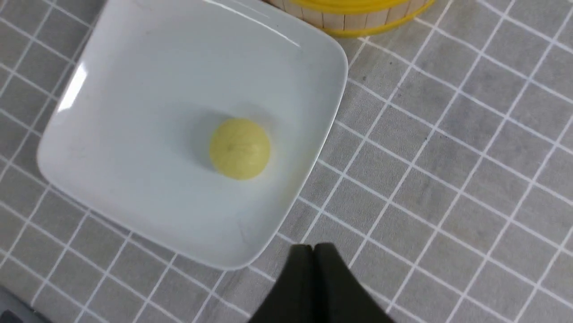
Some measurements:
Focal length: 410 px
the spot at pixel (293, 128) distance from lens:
37.5cm
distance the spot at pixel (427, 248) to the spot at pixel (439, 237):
1.5cm
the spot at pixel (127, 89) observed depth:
39.3cm
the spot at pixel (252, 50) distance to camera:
38.0cm
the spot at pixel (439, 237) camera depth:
36.7cm
